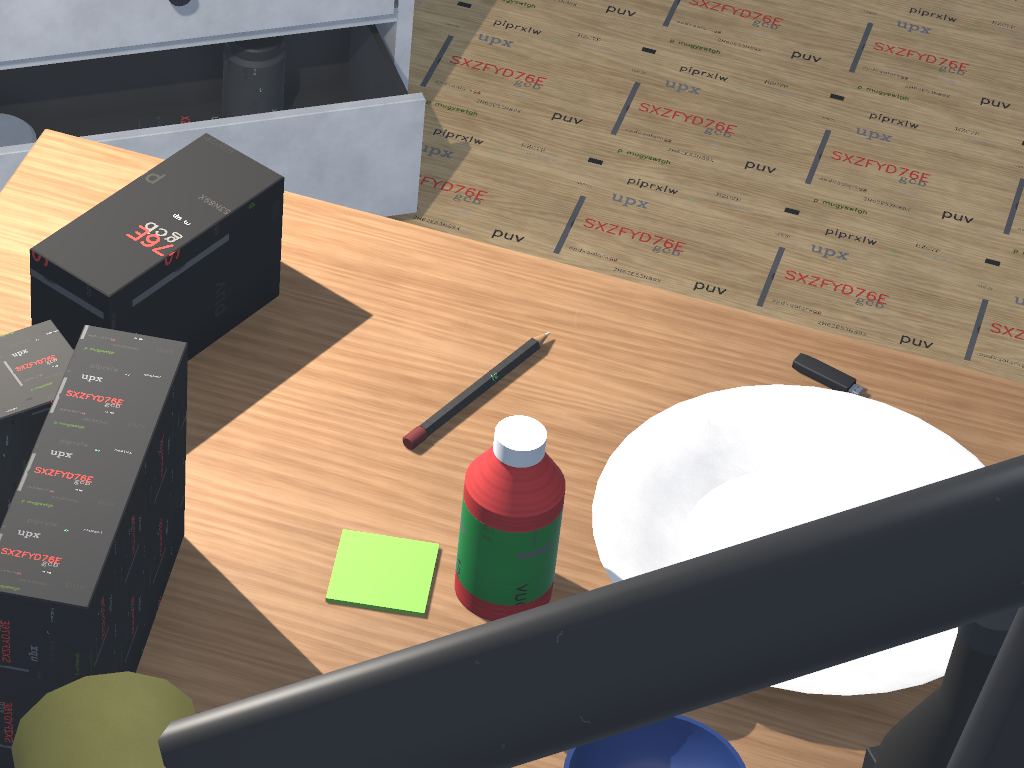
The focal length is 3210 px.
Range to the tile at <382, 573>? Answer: 1.9 m
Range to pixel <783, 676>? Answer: 1.1 m
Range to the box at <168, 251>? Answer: 2.0 m
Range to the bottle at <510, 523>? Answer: 1.8 m
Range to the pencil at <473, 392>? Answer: 2.0 m
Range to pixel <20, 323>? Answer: 2.1 m
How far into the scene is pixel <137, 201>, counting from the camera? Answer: 2.0 m
